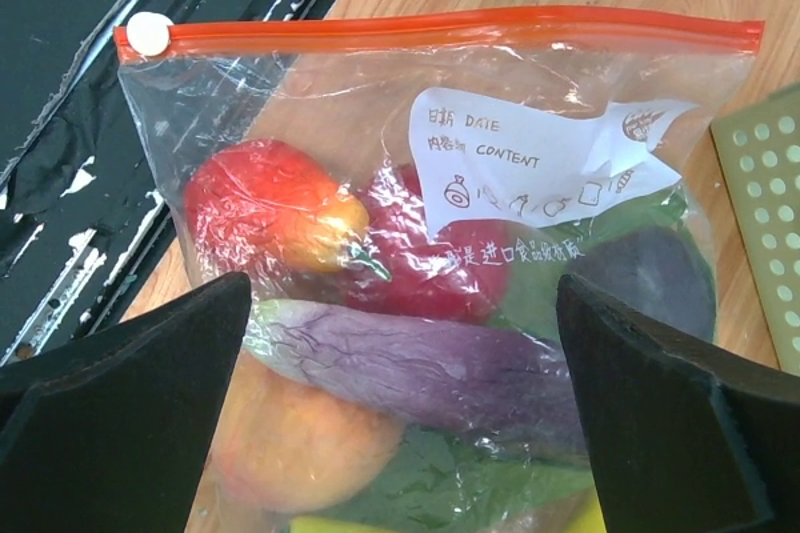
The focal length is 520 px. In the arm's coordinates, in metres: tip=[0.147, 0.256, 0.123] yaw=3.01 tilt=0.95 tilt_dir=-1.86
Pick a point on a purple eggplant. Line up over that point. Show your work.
Purple eggplant: at (400, 361)
Spot straight below the gripper: (386, 281)
Error right in the picture ≈ 0.004 m
Error up in the picture ≈ -0.026 m
Picture right, in the arm's axes = (cos(yaw), sin(yaw)) = (cos(3.01), sin(3.01)) = (-0.991, 0.131)
Picture up, in the arm's axes = (-sin(yaw), cos(yaw)) = (-0.131, -0.991)
Move = error right × picture right + error up × picture up = 0.004 × (-0.991, 0.131) + (-0.026) × (-0.131, -0.991) = (-0.001, 0.026) m
Target = tip + move = (0.147, 0.256) + (-0.001, 0.026) = (0.146, 0.282) m
Length of the move = √((-0.001)² + 0.026²) = 0.026 m
Lined up before the move (within 0.02 m)? 0.026 ≥ 0.02, so no
